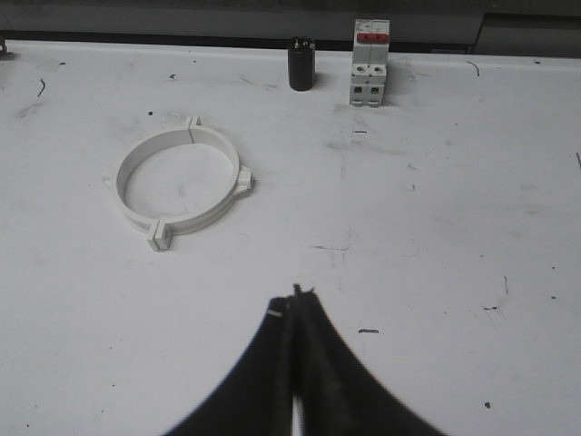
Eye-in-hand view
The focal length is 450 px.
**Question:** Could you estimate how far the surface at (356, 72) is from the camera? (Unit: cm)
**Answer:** 46.0

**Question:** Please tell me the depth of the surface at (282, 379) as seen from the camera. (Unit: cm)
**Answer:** 7.6

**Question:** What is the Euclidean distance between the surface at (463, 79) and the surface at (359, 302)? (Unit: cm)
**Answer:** 30.1

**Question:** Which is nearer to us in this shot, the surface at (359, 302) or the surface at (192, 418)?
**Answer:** surface at (192, 418)

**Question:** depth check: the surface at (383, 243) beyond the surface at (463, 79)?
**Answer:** no

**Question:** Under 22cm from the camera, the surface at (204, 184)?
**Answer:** no

